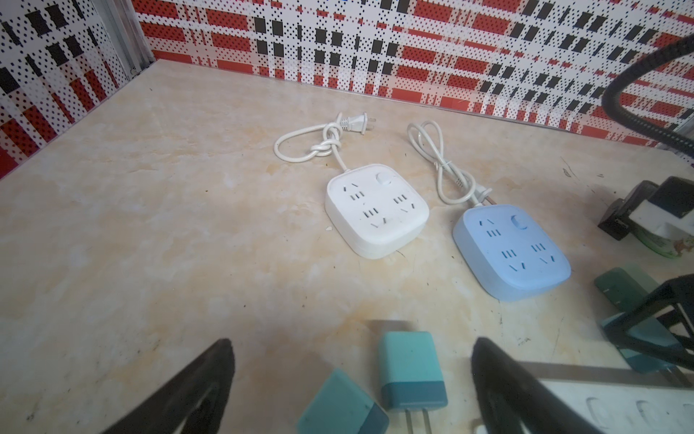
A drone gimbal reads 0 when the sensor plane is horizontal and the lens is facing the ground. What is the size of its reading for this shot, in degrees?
approximately 41 degrees
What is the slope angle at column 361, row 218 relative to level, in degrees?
approximately 0 degrees
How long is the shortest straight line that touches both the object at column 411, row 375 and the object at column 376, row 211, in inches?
approximately 2.8 inches
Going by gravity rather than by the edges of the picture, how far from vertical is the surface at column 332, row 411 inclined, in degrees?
approximately 86 degrees
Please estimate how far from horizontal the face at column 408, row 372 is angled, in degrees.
approximately 5 degrees
